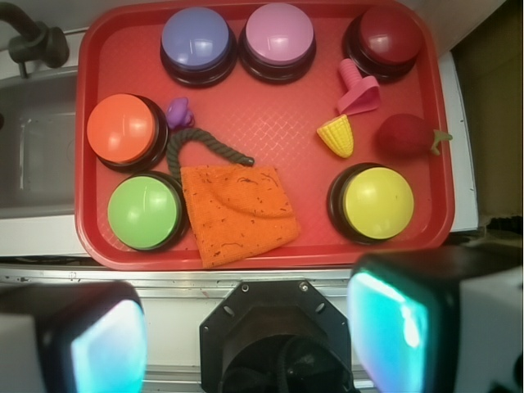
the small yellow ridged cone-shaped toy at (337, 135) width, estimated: 1.2 in
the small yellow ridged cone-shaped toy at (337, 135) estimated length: 1.7 in
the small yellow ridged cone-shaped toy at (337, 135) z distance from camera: 10.9 in
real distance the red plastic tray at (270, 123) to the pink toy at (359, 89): 3.8 in
